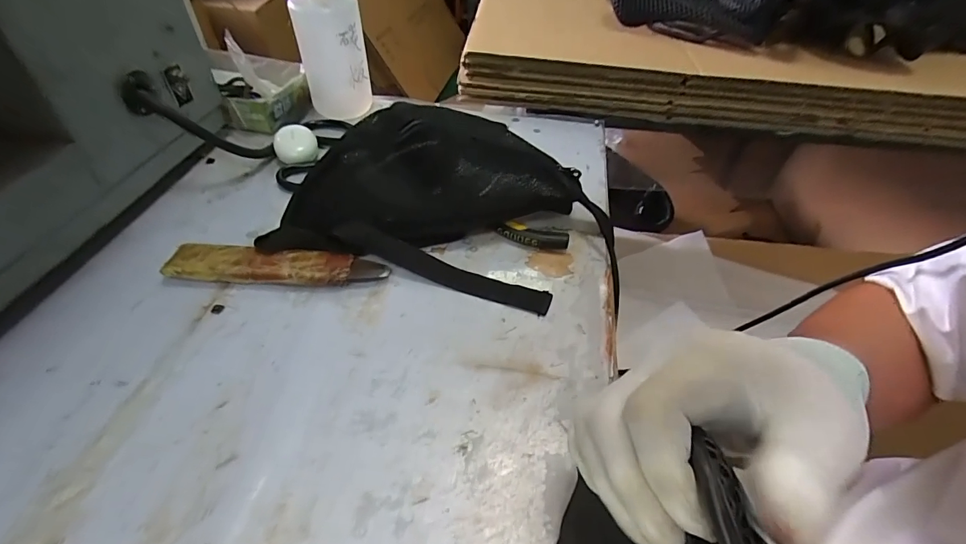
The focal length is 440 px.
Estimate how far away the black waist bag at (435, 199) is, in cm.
40.8
